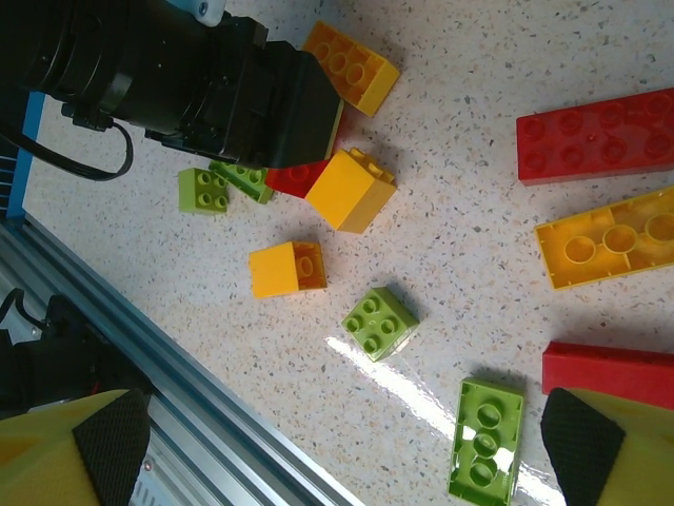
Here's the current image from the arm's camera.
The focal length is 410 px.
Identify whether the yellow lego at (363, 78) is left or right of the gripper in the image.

right

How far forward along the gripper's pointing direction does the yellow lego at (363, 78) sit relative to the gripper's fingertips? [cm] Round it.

20 centimeters

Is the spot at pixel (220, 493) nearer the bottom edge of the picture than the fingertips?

yes

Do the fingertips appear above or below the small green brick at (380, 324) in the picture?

below

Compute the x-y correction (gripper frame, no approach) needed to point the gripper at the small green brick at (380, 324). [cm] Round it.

2 centimeters to the right, 7 centimeters down

